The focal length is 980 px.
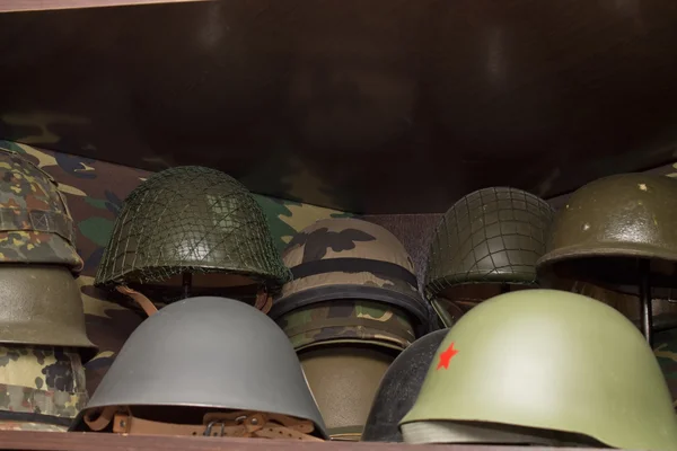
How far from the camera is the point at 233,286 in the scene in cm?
202

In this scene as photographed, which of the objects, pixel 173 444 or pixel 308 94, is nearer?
pixel 173 444

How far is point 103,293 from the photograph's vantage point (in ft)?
6.43

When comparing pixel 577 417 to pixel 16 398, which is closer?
pixel 577 417

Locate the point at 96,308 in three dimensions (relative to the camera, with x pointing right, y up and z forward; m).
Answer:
(-0.48, -0.16, 1.94)

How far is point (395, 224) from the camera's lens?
233 centimetres

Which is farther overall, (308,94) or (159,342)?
(308,94)

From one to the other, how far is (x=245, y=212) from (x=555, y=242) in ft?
1.85

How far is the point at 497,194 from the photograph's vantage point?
184cm

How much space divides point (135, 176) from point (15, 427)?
72 cm

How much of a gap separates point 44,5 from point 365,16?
477 millimetres

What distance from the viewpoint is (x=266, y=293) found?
73.7 inches

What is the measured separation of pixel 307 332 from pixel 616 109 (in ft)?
2.26

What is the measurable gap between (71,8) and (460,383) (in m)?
0.80

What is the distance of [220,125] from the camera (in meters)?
1.91

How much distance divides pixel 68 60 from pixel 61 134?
31 centimetres

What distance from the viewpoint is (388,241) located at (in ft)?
6.52

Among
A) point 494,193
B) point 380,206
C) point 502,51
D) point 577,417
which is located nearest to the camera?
point 577,417

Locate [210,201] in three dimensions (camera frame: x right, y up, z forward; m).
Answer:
(-0.23, 0.04, 1.77)

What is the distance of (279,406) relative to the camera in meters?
1.33

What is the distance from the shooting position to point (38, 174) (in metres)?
1.75

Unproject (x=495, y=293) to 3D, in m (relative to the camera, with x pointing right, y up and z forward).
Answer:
(0.32, -0.14, 2.01)

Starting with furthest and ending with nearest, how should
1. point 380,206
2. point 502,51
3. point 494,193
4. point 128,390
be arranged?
point 380,206, point 494,193, point 502,51, point 128,390
